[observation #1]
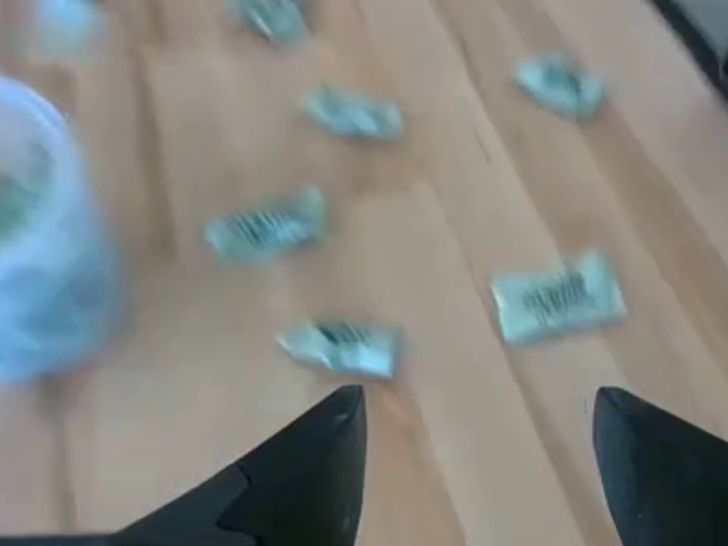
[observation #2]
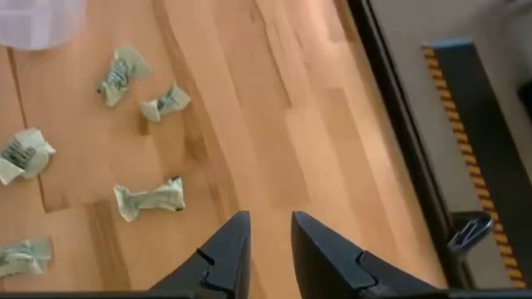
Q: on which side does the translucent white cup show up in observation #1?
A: left
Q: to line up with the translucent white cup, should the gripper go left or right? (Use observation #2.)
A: left
